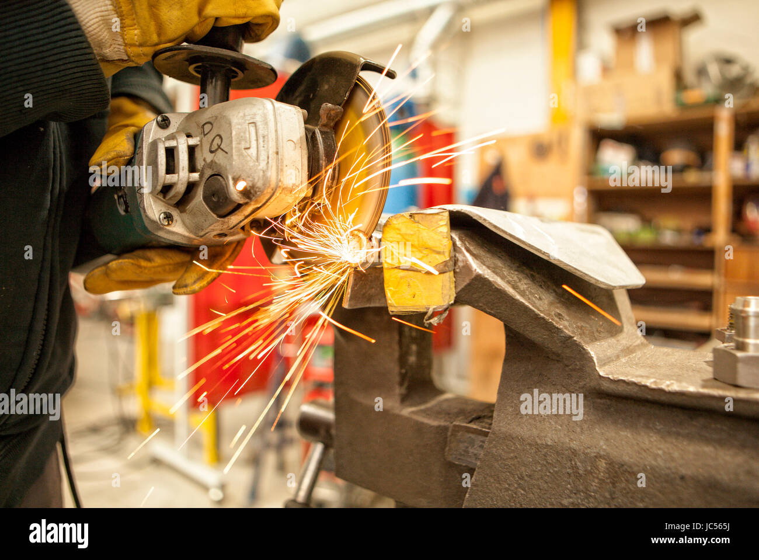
how far away is the grinder cutting disc from the camera in this shot
Answer: 42.1 cm
